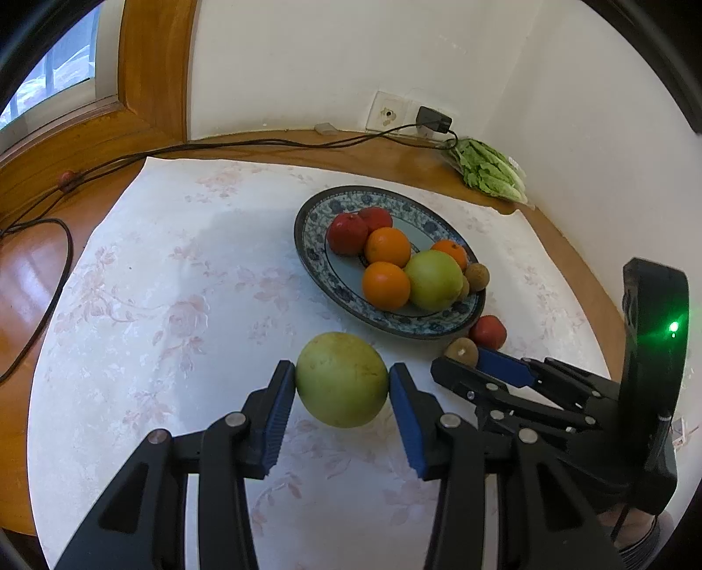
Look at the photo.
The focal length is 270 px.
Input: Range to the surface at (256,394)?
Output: 93mm
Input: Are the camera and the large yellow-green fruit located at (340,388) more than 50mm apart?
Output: Yes
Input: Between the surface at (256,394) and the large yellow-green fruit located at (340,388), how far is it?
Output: 33mm
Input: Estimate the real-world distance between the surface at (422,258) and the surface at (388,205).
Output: 113mm
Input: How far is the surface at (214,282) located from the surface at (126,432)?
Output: 118mm
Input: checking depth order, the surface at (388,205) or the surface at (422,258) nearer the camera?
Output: The surface at (422,258)
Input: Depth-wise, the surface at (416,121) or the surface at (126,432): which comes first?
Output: The surface at (126,432)
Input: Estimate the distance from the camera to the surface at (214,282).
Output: 174mm
